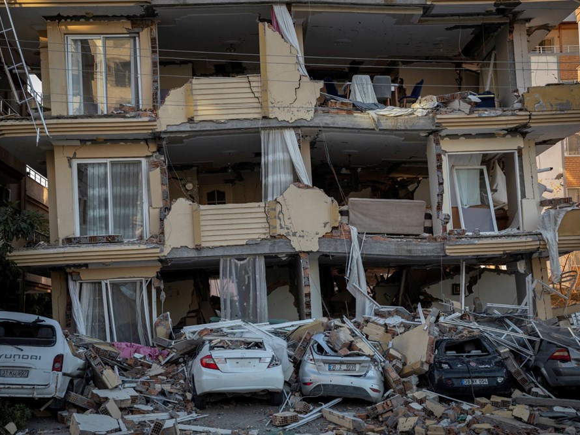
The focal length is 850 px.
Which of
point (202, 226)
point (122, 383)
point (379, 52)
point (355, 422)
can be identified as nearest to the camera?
point (355, 422)

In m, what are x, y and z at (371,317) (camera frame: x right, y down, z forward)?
(1.94, 2.38, 20.25)

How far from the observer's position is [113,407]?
49.7ft

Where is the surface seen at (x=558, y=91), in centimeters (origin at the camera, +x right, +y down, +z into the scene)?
(739, -346, 2351)

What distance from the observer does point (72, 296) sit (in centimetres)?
2236

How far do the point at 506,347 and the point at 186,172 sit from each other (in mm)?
12094

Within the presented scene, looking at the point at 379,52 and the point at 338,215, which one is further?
the point at 379,52

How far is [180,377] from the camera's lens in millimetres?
18076

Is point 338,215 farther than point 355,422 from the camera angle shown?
Yes

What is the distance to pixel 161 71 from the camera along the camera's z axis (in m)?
26.1

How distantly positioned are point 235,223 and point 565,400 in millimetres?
9825

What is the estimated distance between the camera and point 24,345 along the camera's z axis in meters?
15.0

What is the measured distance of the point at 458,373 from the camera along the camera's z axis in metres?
16.5

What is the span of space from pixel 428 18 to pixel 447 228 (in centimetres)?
612

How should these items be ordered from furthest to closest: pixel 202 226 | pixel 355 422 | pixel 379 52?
pixel 379 52 → pixel 202 226 → pixel 355 422

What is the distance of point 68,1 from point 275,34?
551 cm

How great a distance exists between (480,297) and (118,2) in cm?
1409

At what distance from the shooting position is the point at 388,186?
94.3 feet

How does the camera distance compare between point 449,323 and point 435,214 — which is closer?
point 449,323

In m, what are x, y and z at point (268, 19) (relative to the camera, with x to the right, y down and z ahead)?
(-0.62, -5.56, 24.03)

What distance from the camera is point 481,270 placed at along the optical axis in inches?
1068

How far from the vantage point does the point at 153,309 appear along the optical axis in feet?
74.1

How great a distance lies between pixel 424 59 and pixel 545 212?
680cm
